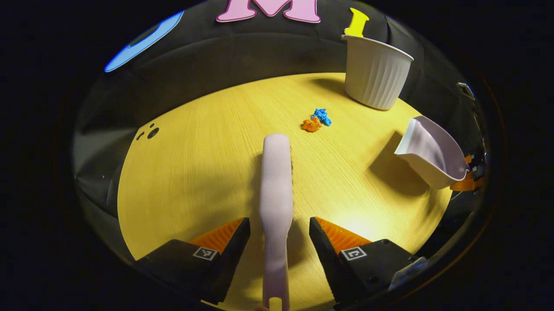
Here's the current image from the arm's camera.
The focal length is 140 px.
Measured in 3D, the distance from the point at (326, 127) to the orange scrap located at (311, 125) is 4.1 cm.
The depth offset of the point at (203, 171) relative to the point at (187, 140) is -4.9 cm.
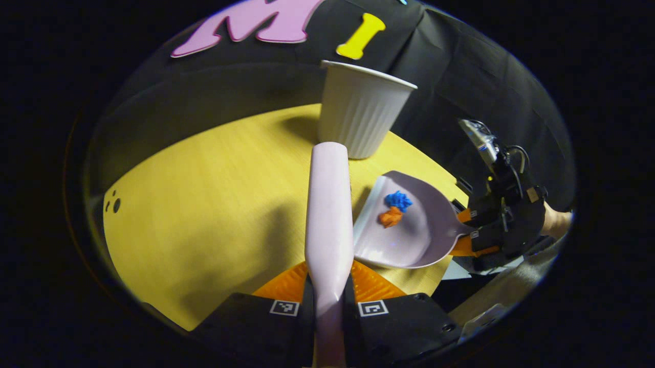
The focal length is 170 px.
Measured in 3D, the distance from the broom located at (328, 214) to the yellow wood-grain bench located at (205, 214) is 23.9 cm.
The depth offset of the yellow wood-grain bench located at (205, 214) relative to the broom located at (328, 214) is 10.5 cm.
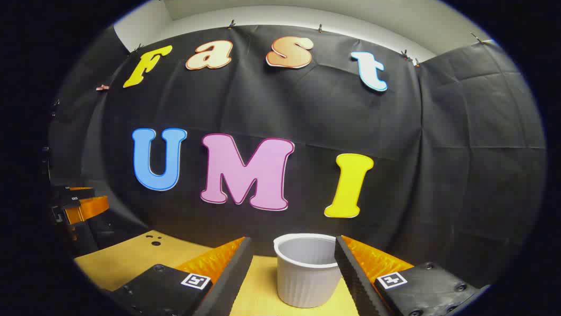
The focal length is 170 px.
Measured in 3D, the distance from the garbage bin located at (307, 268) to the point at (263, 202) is 41.6 cm.
